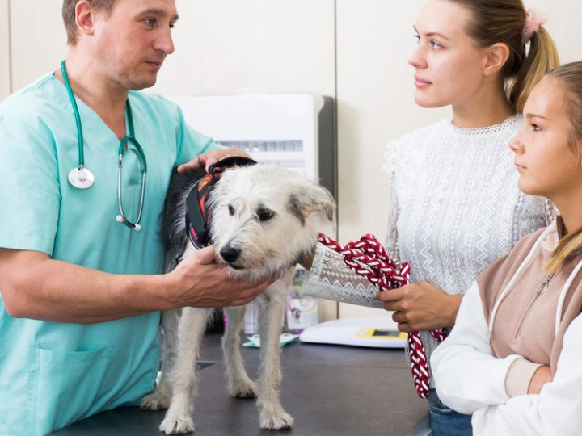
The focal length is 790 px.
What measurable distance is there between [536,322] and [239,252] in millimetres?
550

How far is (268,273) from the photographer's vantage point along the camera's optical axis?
60.7 inches

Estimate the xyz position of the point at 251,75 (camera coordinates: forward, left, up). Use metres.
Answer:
(2.72, 0.14, 0.49)

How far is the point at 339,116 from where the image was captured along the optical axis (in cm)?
265

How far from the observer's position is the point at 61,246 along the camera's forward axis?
59.7 inches

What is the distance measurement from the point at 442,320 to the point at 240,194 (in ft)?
1.52

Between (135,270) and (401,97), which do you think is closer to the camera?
(135,270)

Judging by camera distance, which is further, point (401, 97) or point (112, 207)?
point (401, 97)

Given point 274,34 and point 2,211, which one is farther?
point 274,34

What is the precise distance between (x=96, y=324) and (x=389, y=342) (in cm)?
101

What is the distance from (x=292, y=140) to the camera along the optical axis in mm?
2548

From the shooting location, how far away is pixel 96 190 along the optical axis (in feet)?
5.08

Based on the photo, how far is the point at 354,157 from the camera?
2641 millimetres

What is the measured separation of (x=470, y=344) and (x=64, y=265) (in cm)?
73

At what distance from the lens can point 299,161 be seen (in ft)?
8.30

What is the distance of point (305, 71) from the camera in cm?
267

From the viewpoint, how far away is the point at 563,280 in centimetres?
119

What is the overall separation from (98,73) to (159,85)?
4.05ft

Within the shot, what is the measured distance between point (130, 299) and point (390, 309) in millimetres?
509

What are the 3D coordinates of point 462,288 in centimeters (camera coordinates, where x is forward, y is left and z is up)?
(158, -35, -14)

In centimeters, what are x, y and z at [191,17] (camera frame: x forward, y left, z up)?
(275, 34, 70)
